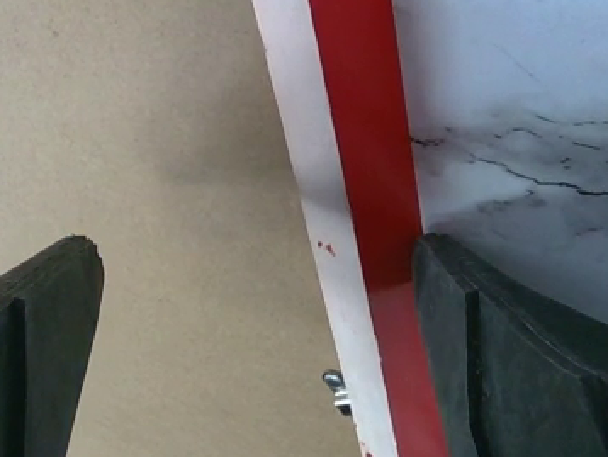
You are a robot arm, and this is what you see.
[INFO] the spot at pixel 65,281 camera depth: 124 mm.
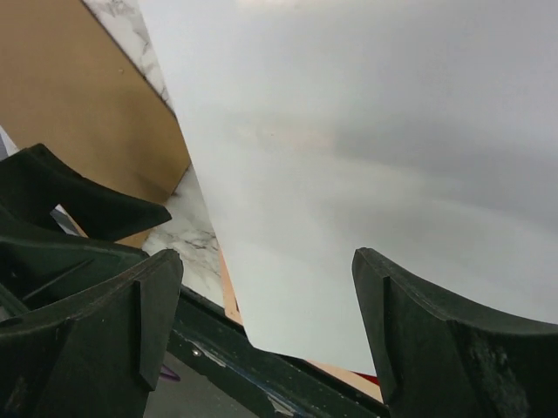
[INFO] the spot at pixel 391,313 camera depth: 100 mm.
